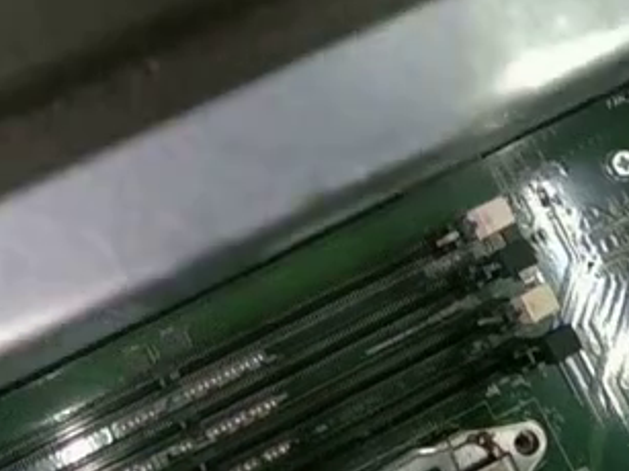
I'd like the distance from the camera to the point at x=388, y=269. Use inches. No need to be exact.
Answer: 7 in
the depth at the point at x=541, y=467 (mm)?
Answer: 189 mm
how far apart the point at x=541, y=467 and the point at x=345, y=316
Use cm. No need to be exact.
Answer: 6 cm
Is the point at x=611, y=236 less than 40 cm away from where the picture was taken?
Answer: yes
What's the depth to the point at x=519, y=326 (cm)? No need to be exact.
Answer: 18 cm
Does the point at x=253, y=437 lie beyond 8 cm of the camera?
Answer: yes
